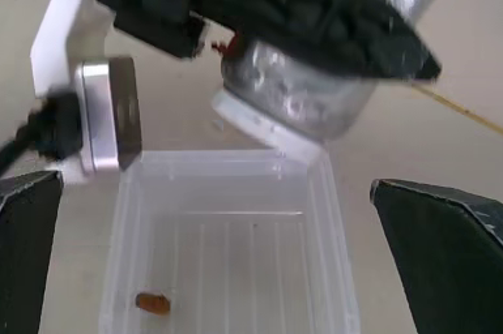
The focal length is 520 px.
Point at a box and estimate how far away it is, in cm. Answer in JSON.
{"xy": [231, 235], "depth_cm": 26.7}
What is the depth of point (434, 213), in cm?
8.2
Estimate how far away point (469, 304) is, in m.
0.074
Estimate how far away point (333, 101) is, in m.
0.160
